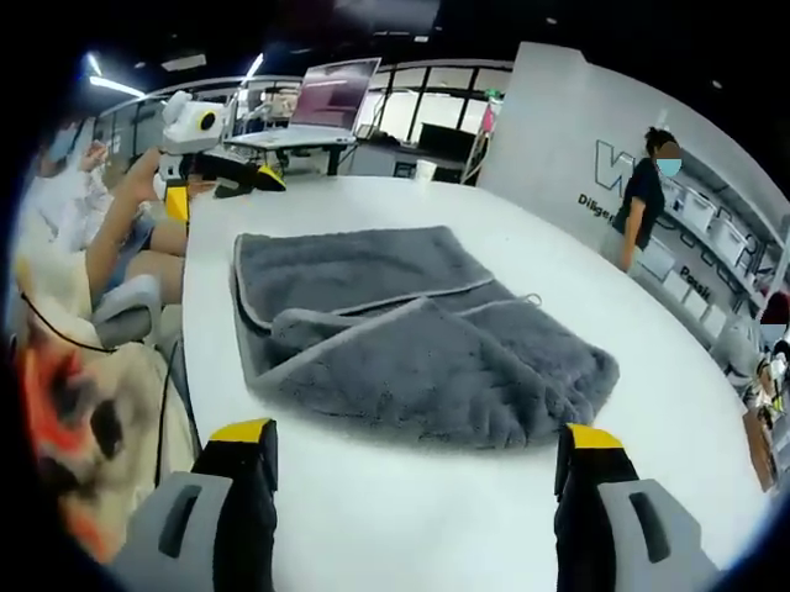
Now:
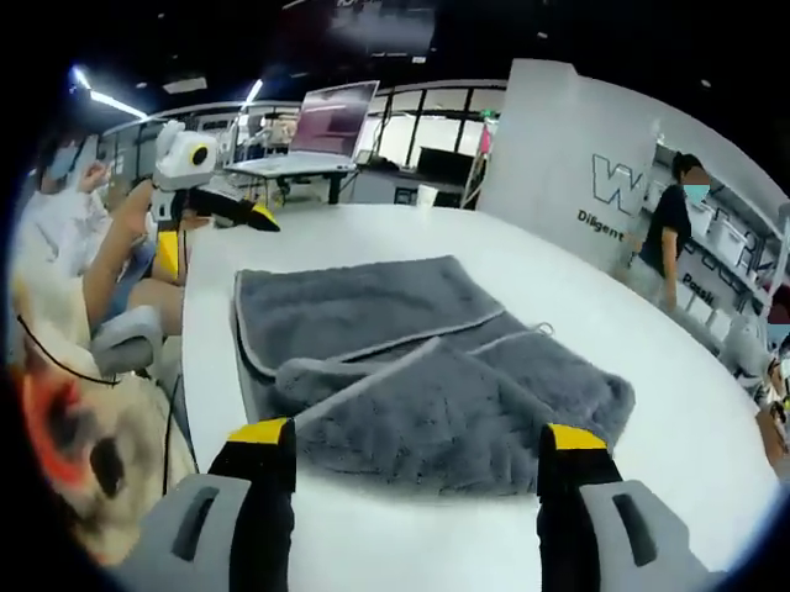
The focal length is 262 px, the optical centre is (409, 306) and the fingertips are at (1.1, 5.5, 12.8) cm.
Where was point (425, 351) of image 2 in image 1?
[412, 308]
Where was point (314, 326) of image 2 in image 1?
[309, 286]
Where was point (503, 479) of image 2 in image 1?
[481, 430]
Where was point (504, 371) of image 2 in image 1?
[488, 332]
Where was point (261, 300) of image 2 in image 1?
[259, 262]
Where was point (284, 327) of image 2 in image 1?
[280, 287]
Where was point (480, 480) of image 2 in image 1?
[459, 430]
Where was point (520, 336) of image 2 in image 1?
[507, 303]
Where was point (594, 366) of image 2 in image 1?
[579, 339]
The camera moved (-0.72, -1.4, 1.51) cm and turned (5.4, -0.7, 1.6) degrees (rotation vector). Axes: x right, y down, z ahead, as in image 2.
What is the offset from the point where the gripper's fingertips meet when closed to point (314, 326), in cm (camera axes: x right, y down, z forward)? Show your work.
Match in image 1: (309, 286)
Lens distortion: too large to triangulate
Estimated depth: about 23.3 cm
Right of the camera: about -8.9 cm
Down from the camera: about 1.8 cm
From the fingertips = (right, down, depth) - fingertips = (-8.9, 1.8, 23.3) - (1.1, 5.5, 12.8) = (-10.0, -3.7, 10.5) cm
Is that point where the fingertips would close? no
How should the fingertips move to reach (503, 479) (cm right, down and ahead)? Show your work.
Match in image 1: (481, 430)
Lens distortion: too large to triangulate
Estimated depth: about 14.0 cm
Right of the camera: about 6.3 cm
Down from the camera: about 11.6 cm
From the fingertips = (right, down, depth) - fingertips = (6.3, 11.6, 14.0) - (1.1, 5.5, 12.8) = (5.2, 6.1, 1.2) cm
Is that point where the fingertips would close? no
